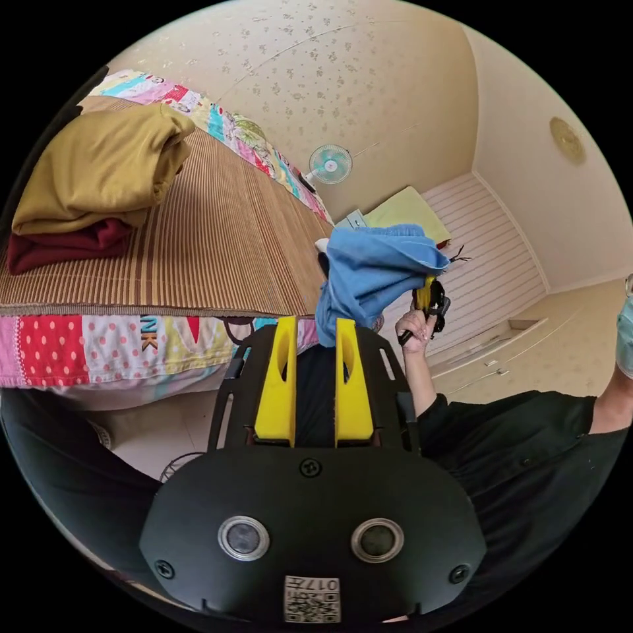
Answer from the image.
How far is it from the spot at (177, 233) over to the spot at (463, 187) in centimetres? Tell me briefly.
Somewhere around 373.5 cm.
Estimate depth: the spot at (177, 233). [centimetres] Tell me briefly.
It's about 32.4 cm away.
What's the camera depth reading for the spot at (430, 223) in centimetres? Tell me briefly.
The spot at (430, 223) sits about 216.4 cm away.
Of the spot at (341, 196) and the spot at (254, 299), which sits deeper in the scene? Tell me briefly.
The spot at (341, 196) is further away.
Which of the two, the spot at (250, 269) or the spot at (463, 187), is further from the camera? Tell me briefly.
That's the spot at (463, 187).
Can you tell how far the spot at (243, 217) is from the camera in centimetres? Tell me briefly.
The camera is 57.4 cm from the spot at (243, 217).
